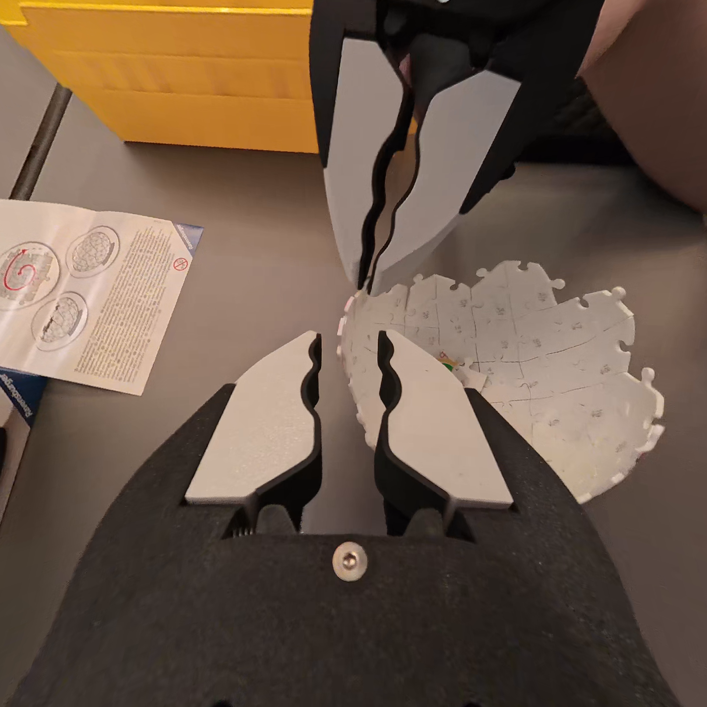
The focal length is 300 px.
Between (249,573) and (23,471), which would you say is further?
(23,471)

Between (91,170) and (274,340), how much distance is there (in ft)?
0.83

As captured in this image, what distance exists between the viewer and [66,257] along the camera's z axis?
256 mm

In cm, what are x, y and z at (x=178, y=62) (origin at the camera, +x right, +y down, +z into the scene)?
(-12.0, -20.0, 20.4)

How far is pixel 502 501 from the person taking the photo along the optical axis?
2.47 inches

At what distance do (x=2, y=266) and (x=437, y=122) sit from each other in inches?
14.45

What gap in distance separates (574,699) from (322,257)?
0.24m

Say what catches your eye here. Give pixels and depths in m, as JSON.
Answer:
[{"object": "puzzle ball shell", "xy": [535, 367], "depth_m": 0.171}, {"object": "instruction leaflet", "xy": [88, 294], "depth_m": 0.245}]

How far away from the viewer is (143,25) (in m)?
0.18

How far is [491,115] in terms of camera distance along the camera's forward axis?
0.10 m

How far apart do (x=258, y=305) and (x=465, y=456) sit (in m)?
0.20

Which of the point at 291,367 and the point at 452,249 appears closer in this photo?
the point at 291,367

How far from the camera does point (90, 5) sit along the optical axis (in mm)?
179

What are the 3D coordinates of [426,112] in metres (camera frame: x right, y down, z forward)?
(0.026, -0.087, 0.106)

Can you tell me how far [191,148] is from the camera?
281mm

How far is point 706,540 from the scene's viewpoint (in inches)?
7.02

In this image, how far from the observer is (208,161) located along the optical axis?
276 mm

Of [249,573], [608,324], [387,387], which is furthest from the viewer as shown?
[608,324]
